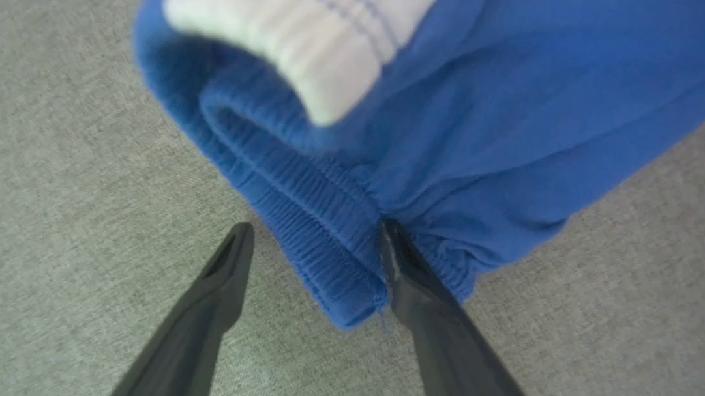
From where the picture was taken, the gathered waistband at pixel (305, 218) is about 9.8 centimetres away.
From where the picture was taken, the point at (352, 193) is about 10.0 centimetres away.
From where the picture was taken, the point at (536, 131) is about 10.1 centimetres away.
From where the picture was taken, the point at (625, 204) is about 11.6 centimetres away.
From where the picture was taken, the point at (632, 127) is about 10.6 centimetres away.
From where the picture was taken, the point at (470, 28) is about 9.7 centimetres away.
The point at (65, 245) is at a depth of 10.8 centimetres.
